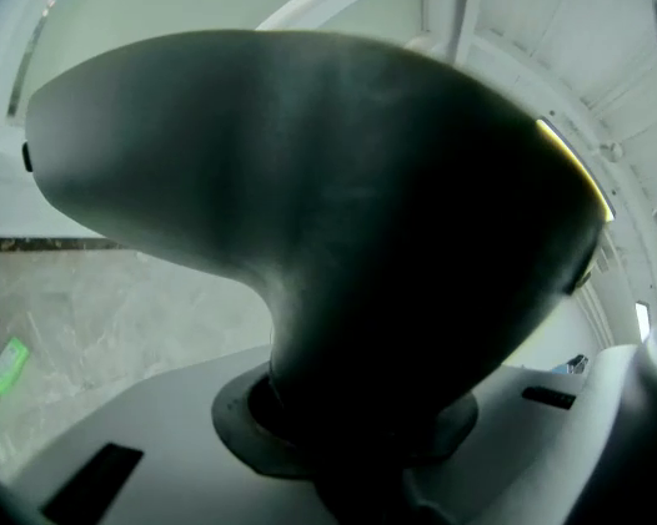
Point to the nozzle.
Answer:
(316,205)

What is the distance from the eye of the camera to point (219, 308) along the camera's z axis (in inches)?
40.86

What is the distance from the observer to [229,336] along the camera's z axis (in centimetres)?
96.3

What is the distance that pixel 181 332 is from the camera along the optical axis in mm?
772

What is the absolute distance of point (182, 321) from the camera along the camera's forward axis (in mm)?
815

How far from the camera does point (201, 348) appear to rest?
0.797 m
